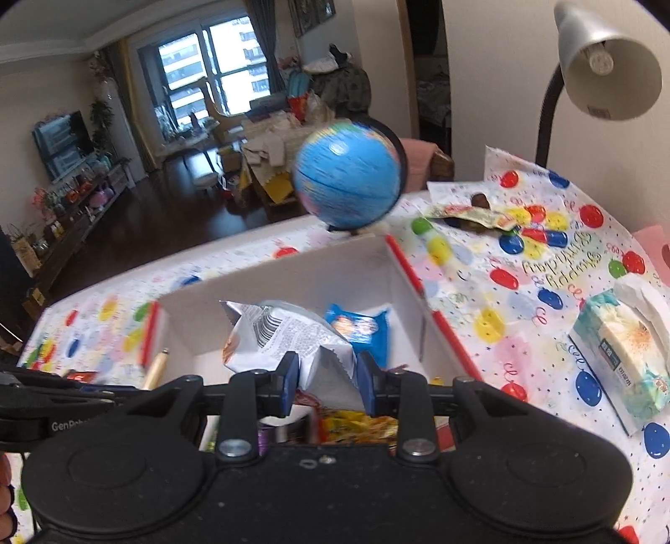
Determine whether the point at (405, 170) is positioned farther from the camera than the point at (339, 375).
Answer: Yes
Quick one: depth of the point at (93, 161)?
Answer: 119.4 inches
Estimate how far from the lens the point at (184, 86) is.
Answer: 144.5 inches
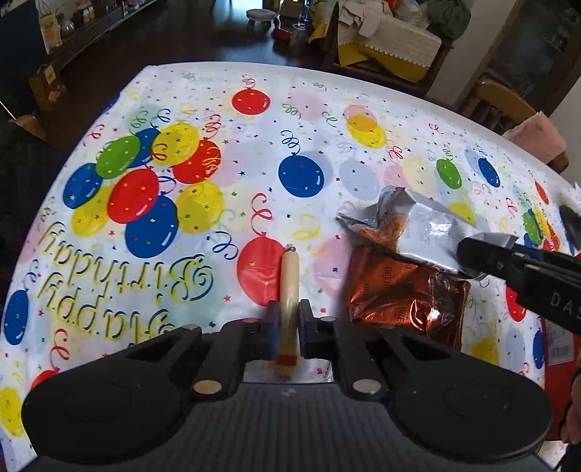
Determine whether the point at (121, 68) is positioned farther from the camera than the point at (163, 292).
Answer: Yes
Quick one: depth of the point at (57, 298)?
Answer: 5.6 inches
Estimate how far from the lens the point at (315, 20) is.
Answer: 59.6 inches
